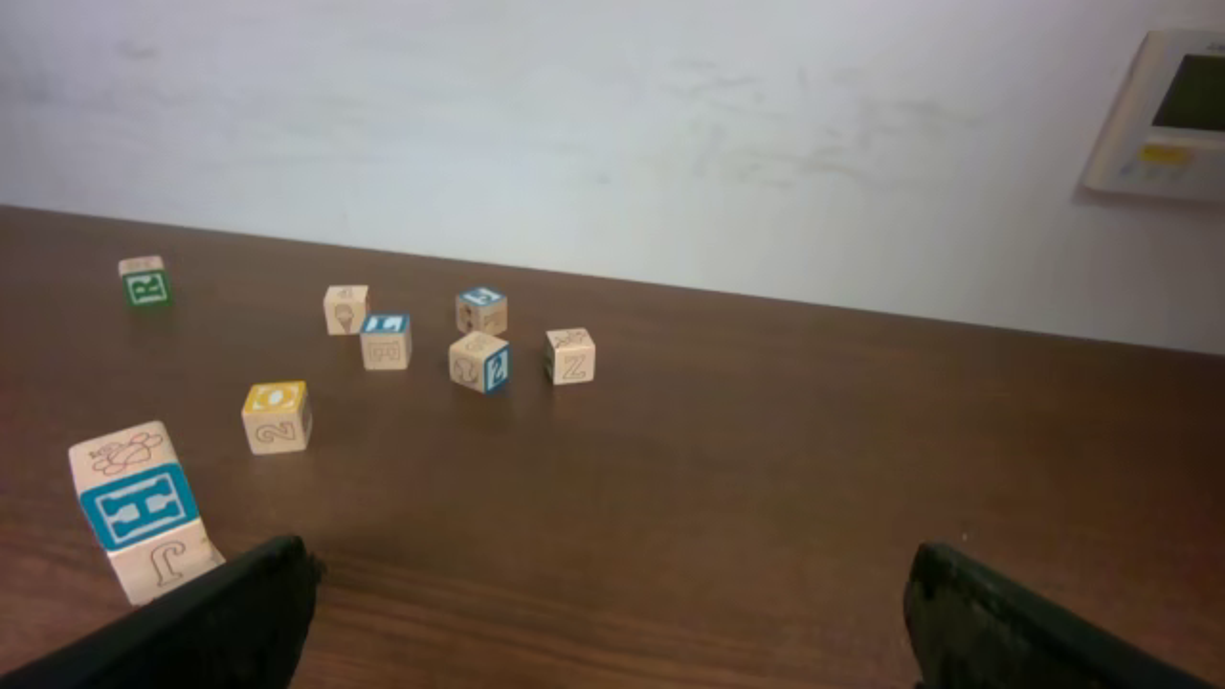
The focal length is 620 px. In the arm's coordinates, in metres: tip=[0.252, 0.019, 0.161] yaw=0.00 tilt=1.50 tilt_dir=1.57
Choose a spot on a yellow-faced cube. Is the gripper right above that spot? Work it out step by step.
Yellow-faced cube: at (274, 416)
Where the gripper would land: below the image
Offset right in the image ≈ -0.184 m
Offset up in the image ≈ 0.223 m
Image right, in the arm's axes = (cos(yaw), sin(yaw)) = (cos(0.00), sin(0.00)) = (1.000, 0.000)
Image up, in the arm's axes = (-sin(yaw), cos(yaw)) = (0.000, 1.000)
Move = offset right × image right + offset up × image up = -0.184 × (1.000, 0.000) + 0.223 × (0.000, 1.000) = (-0.184, 0.223) m
Target = tip + move = (0.252, 0.019) + (-0.184, 0.223) = (0.068, 0.242) m
Distance to move = √((-0.184)² + 0.223²) = 0.289 m
Lined up (within 0.02 m)? 0.289 ≥ 0.02, so no
